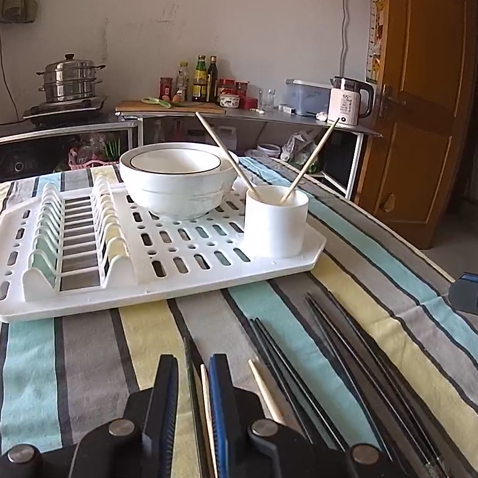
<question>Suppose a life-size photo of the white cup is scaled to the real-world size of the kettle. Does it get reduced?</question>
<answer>no</answer>
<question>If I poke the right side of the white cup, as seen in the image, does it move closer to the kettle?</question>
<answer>no</answer>
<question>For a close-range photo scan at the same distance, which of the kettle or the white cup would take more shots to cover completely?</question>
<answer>the kettle</answer>
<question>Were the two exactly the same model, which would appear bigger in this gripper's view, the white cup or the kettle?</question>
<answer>the white cup</answer>
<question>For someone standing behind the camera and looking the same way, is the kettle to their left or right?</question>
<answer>right</answer>
